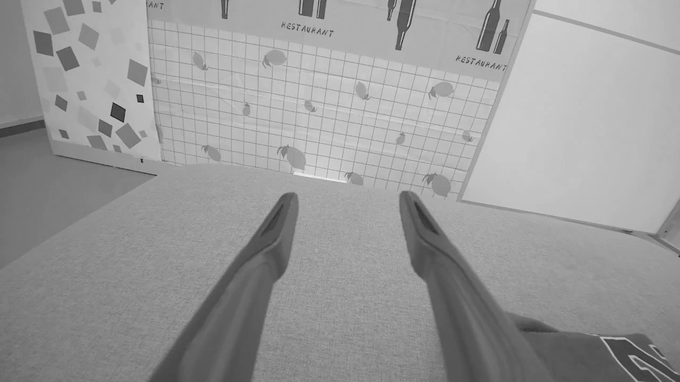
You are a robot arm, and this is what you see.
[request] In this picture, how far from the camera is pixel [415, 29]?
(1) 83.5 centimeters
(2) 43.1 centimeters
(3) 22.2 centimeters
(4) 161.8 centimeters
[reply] (1)
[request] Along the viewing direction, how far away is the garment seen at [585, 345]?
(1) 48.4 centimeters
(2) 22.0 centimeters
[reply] (2)
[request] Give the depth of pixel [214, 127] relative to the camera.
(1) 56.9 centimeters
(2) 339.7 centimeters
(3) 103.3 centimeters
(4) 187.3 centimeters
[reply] (3)
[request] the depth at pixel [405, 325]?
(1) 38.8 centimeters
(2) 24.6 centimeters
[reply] (2)
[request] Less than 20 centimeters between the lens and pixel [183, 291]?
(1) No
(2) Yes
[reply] (1)
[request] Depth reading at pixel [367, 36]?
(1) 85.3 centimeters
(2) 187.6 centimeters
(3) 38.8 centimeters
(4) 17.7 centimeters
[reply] (1)
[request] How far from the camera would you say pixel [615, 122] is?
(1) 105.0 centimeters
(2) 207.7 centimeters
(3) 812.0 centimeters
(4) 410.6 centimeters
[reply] (1)
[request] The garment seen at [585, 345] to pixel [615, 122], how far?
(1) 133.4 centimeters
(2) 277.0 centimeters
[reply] (1)
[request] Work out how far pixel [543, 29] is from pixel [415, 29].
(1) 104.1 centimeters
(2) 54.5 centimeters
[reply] (2)
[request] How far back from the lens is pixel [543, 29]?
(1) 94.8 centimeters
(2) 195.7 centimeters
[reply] (1)
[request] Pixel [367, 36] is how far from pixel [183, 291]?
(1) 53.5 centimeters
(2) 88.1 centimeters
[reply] (2)
